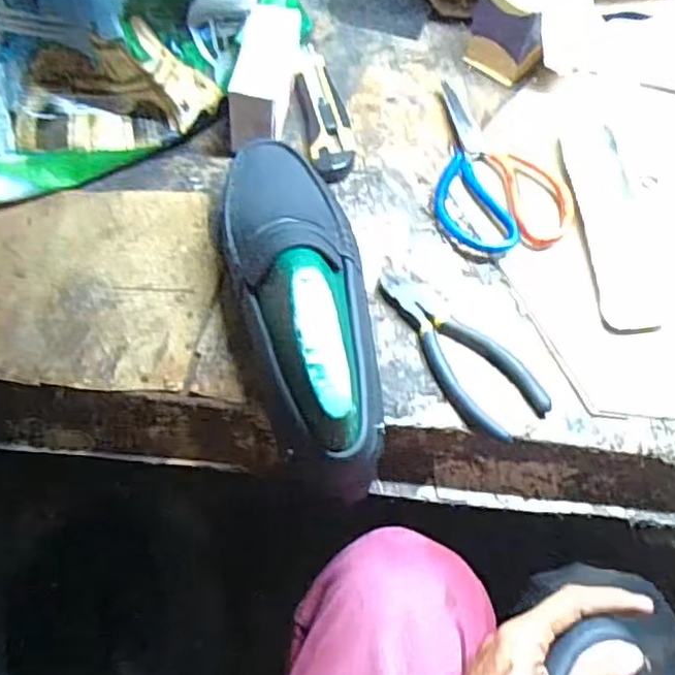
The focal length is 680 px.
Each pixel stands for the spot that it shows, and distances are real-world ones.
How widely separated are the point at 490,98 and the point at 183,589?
2.358 feet

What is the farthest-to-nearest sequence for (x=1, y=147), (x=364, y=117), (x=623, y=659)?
(x=364, y=117) → (x=1, y=147) → (x=623, y=659)

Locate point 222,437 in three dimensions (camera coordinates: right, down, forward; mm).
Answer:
(-85, 74, 501)

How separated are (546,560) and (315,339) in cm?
39.4

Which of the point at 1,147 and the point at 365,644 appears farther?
the point at 1,147

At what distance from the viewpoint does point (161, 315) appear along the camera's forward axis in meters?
0.50

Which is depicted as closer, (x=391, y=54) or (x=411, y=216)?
(x=411, y=216)

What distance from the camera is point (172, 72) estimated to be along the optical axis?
0.53m

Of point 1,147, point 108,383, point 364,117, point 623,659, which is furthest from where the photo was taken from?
point 364,117

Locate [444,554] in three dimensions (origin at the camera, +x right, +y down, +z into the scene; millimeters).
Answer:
(75, 152, 467)

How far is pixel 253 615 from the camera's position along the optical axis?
0.95 m

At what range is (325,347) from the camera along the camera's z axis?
0.39 m

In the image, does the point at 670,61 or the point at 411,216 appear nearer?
the point at 411,216

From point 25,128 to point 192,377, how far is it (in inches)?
9.47

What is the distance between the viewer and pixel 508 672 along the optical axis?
14.52 inches

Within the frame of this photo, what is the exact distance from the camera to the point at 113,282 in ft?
1.68

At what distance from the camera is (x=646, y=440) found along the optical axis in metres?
0.46

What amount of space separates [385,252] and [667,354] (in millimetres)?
223

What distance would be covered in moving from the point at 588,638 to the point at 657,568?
12.95 inches

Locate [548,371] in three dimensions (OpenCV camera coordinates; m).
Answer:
(0.152, 0.024, 0.483)

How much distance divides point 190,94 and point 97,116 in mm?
75

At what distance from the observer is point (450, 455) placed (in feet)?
1.60

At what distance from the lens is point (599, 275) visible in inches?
20.21
